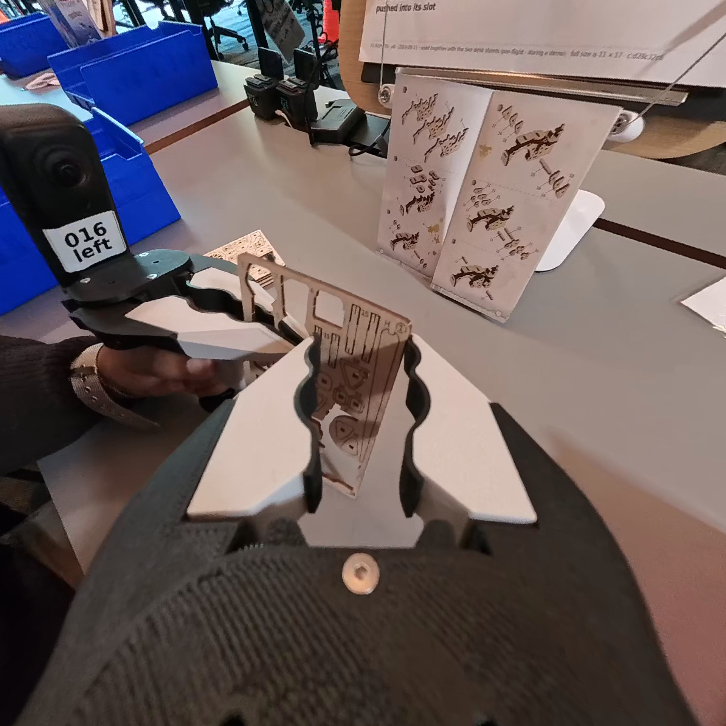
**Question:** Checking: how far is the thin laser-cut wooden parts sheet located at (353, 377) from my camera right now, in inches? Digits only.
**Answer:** 6.1

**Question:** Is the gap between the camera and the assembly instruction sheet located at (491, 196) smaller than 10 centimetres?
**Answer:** No

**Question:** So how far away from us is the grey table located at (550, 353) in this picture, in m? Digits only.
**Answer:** 0.280

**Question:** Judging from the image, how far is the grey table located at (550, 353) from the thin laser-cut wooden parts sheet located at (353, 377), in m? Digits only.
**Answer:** 0.217

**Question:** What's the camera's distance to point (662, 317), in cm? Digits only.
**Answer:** 28.6

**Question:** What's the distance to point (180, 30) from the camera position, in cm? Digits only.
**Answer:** 71.8

